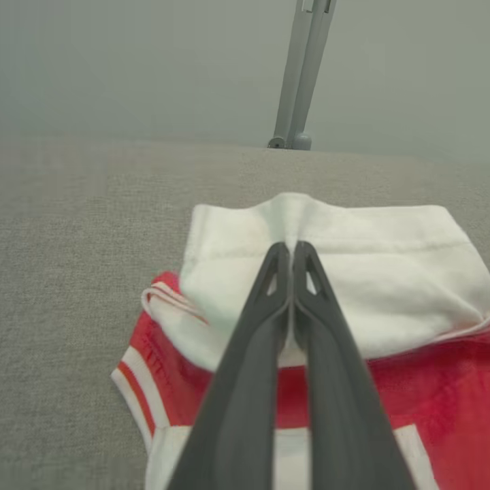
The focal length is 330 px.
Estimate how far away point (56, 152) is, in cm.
29.7
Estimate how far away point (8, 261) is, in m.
0.199
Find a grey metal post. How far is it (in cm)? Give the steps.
Location: (302, 69)
Endpoints: (283, 70), (317, 76)
Size in the image = √((317 − 283)² + (76 − 70)²) = 35 px
Real size ≈ 6.7 cm
Depth = focal length × real size / size in the image = 330 × 6.7 / 35 = 63.2 cm
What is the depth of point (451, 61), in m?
0.659
